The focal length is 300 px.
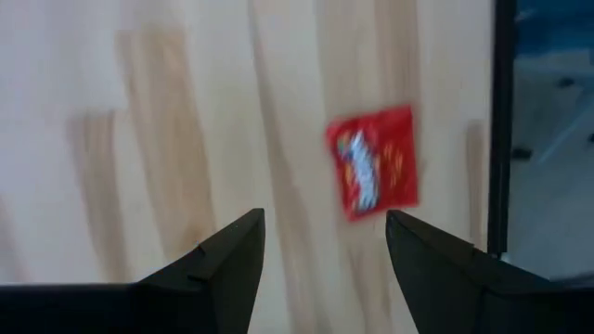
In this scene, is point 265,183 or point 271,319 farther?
point 271,319

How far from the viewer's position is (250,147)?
222 mm

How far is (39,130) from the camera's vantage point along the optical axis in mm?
195

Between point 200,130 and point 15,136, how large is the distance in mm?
117

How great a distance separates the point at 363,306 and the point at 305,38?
8.98 inches

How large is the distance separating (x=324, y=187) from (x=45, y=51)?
0.207 meters

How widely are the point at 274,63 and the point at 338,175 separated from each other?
0.096 meters

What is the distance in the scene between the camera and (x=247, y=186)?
0.745 feet

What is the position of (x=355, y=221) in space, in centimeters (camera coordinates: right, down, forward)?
(4.6, 4.2, 24.7)

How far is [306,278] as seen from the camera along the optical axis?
0.824ft

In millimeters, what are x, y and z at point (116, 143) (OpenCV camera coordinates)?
(-126, -18, 205)

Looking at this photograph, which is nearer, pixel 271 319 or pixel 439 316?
pixel 439 316

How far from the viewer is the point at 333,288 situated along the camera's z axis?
258mm

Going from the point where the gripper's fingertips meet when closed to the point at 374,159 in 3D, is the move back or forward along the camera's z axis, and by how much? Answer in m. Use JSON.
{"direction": "forward", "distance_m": 0.120}

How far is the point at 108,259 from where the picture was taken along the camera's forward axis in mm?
219

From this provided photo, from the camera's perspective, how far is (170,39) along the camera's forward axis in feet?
0.651

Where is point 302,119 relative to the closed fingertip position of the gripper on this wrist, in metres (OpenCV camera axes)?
(-0.008, -0.057, 0.115)

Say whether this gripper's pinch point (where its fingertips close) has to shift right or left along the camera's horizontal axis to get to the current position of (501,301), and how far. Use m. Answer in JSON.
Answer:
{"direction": "right", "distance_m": 0.027}

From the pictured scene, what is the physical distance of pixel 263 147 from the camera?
0.733ft

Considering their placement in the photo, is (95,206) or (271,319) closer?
(95,206)

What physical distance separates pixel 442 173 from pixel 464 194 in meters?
0.031

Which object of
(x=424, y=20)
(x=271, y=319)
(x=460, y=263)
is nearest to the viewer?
(x=460, y=263)

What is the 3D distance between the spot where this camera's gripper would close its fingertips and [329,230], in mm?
140

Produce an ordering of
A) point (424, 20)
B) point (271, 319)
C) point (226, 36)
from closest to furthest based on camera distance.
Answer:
point (226, 36)
point (424, 20)
point (271, 319)

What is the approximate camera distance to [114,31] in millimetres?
192

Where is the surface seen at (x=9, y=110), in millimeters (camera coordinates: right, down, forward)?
(-185, -38, 190)

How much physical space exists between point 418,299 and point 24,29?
0.843 feet
